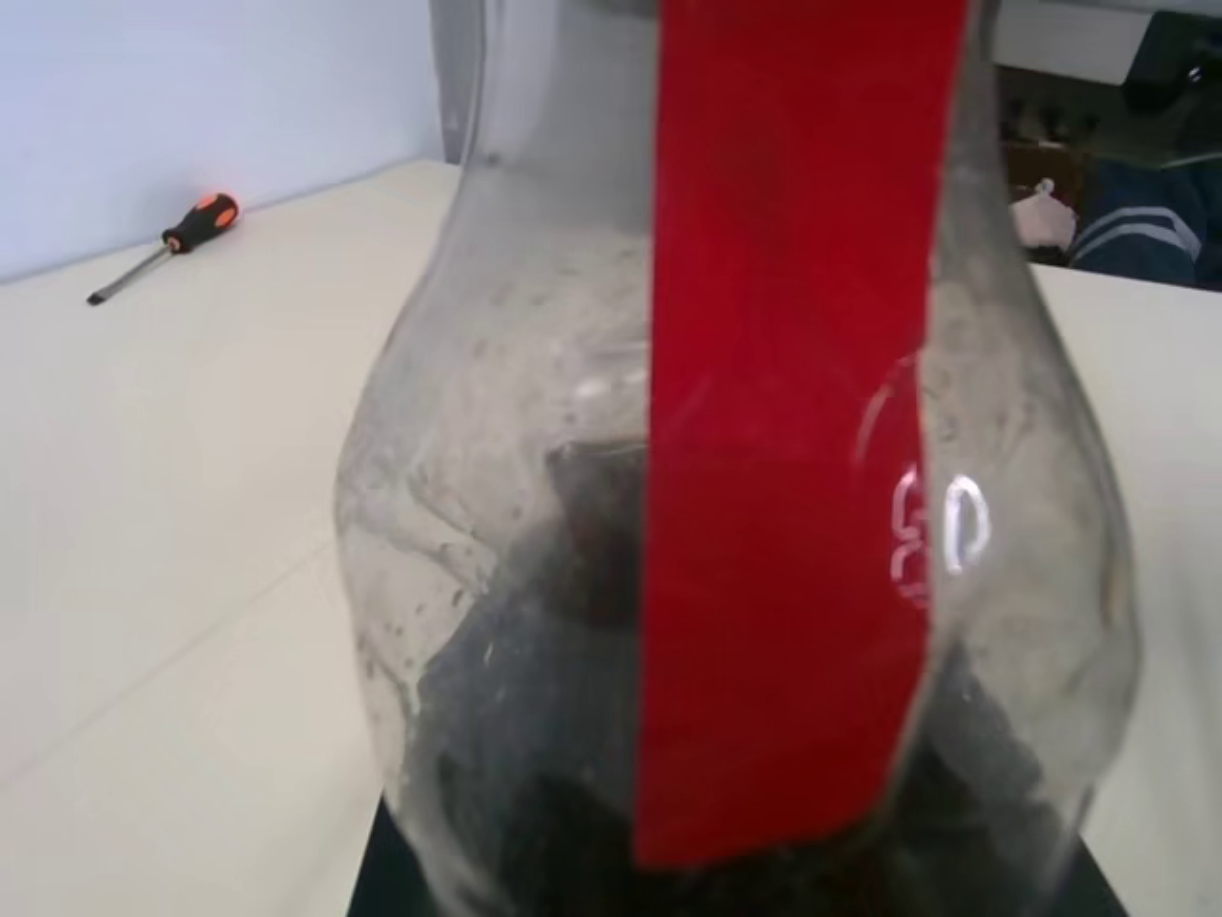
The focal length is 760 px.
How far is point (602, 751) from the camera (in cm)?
6.6
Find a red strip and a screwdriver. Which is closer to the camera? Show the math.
Red strip: pixel (804, 106), depth ≈ 6.1 cm
Screwdriver: pixel (214, 214), depth ≈ 59.2 cm
Comparison: 6.1 < 59.2
Closer to the camera: red strip
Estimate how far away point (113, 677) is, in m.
0.247
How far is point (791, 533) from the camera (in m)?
0.064
